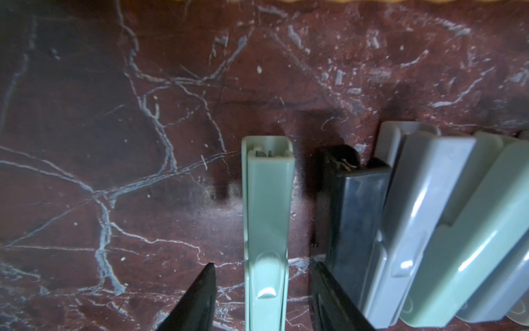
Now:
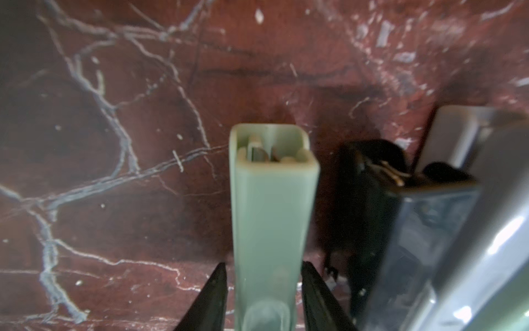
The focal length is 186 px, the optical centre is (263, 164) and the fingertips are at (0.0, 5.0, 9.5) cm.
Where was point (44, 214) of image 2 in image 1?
[106, 203]
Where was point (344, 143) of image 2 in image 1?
[319, 148]
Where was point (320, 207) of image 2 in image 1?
[306, 195]
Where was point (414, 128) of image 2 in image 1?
[367, 137]
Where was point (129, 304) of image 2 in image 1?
[159, 277]
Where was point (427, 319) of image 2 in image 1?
[383, 273]
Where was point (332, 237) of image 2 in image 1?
[315, 217]
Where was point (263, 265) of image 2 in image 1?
[264, 223]
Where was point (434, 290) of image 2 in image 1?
[385, 250]
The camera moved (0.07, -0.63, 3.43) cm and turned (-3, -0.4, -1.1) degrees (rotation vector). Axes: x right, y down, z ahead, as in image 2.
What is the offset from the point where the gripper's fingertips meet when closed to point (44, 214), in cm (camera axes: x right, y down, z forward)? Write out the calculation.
In image 1: (106, 203)
Lens distortion: small
With the camera's turn undone = (106, 203) rotated by (3, 0.4, 1.1) degrees = (109, 190)
Parallax in x = 109 - 44 = 65 px
Pixels from centre = 109 - 263 = -154 px
Depth = (focal length * move right - pixels from centre * move ahead) / parallax = (186 * 0.07 - (-154) * 3.43) / 65 = (13.02 - (-528.22)) / 65 = 541.24 / 65 = 8.3 cm
Right of the camera: about -9.9 cm
Down from the camera: about 2.1 cm
Offset = (right, down, depth) - fingertips = (-9.9, 2.1, 8.3) - (0.0, 5.0, 9.5) = (-9.9, -2.9, -1.2) cm
Between the fingers? no
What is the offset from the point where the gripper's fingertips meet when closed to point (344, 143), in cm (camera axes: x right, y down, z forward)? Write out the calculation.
In image 1: (319, 148)
Lens distortion: small
With the camera's turn undone = (319, 148) rotated by (3, 0.4, 1.1) degrees = (321, 139)
Parallax in x = 321 - 344 = -23 px
Pixels from centre = 321 - 263 = 58 px
Depth = (focal length * move right - pixels from centre * move ahead) / parallax = (186 * 0.07 - 58 * 3.43) / (-23) = (13.02 - 198.94) / (-23) = -185.92 / (-23) = 8.1 cm
Right of the camera = (x - centre x) * depth / focal length = (344 - 263) * 8.1 / 186 = 3.5 cm
Down from the camera = (y - centre y) * depth / focal length = (143 - 164) * 8.1 / 186 = -0.9 cm
Offset = (right, down, depth) - fingertips = (3.5, -0.9, 8.1) - (0.0, 5.0, 9.5) = (3.5, -5.9, -1.4) cm
Between the fingers? no
